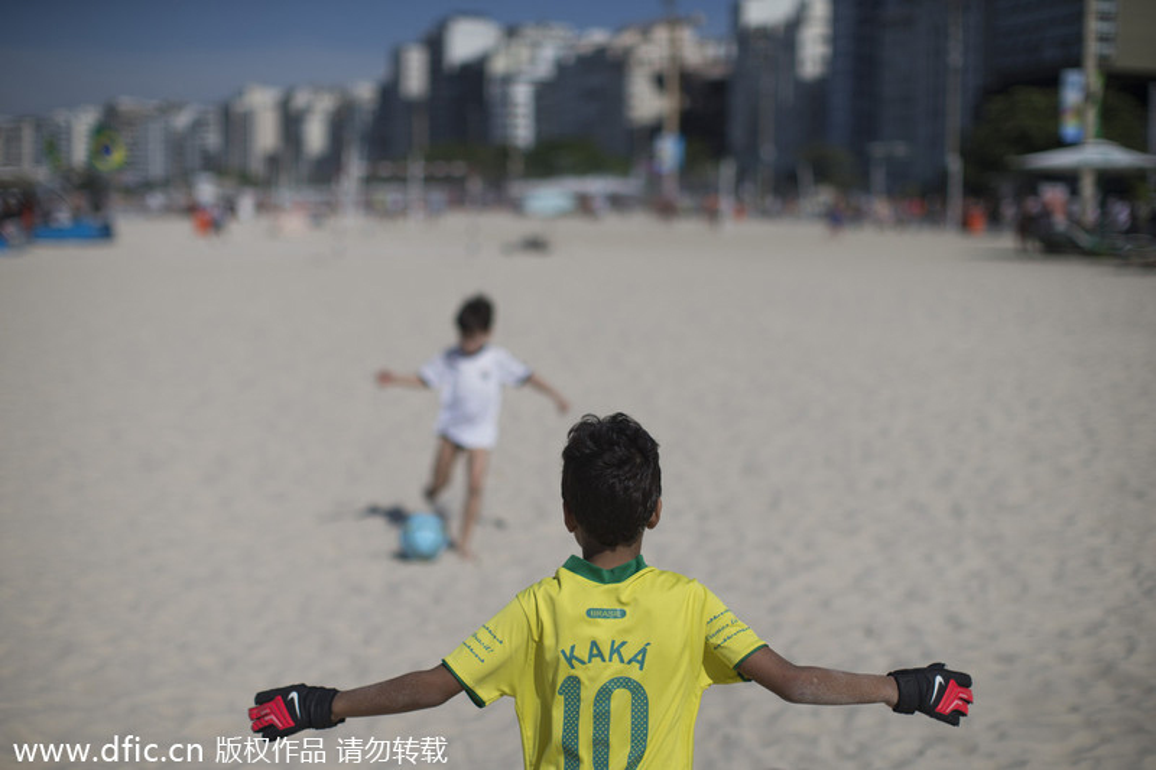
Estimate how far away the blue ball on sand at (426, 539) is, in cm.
603.5
